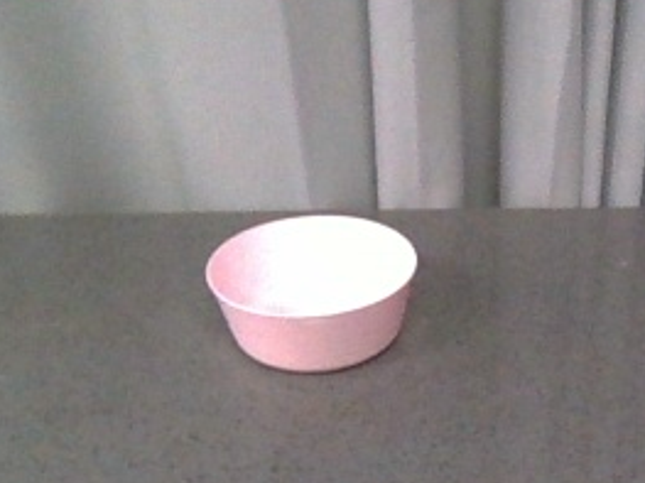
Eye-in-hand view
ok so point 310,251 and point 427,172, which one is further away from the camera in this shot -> Point 427,172.
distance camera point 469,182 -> About 73.7 cm.
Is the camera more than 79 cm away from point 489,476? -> Nope.
